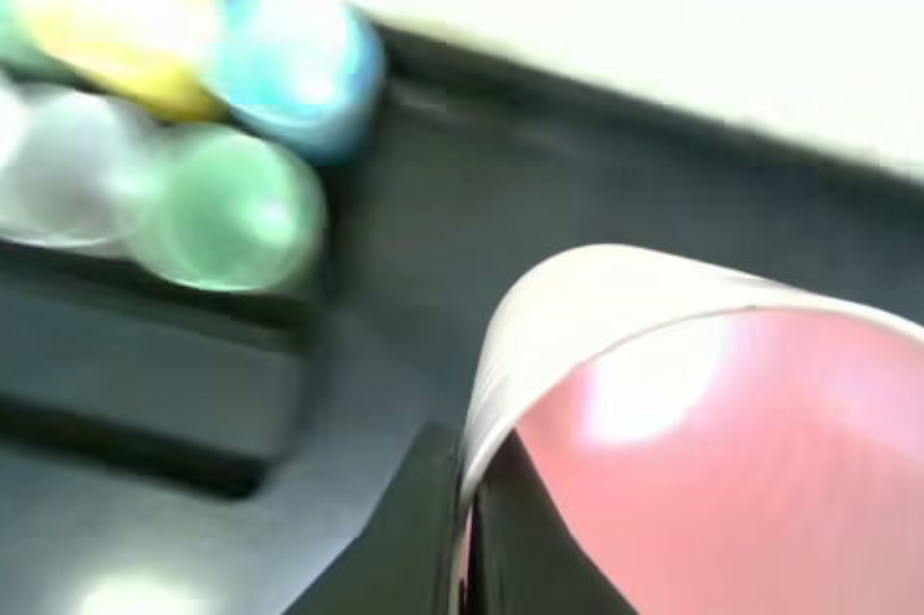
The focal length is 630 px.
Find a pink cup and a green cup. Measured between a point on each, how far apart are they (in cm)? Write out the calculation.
Pink cup: at (791, 463), depth ≈ 13.1 cm
Green cup: at (225, 236), depth ≈ 30.4 cm
Difference in the image plane ≈ 18.6 cm
Depth difference = 30.4 - 13.1 = 17.3 cm
Total distance = √(difference in the image plane² + depth difference²) = √(18.6² + 17.3²) = 25.4 cm
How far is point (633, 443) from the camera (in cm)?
15.2
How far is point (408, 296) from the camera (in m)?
0.38
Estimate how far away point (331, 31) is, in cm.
29.8
